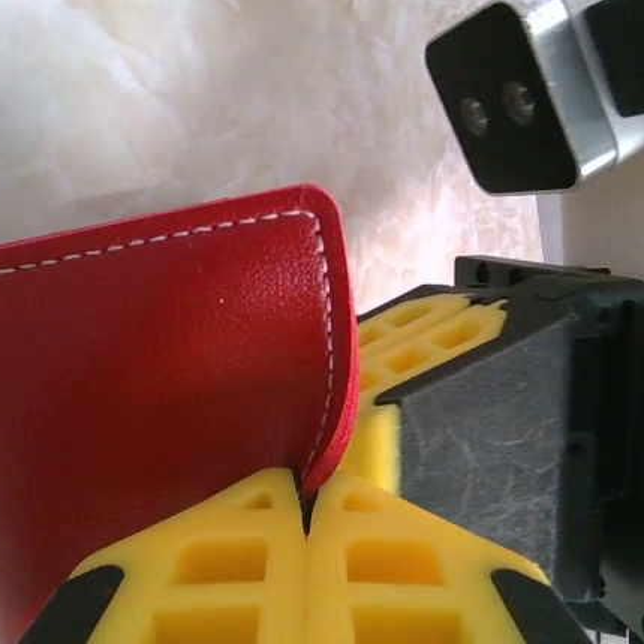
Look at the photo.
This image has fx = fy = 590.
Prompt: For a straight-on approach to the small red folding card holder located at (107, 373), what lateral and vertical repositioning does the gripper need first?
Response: Along its own axes, the gripper should go toward the small red folding card holder by 29 millimetres to the left and 24 millimetres up.

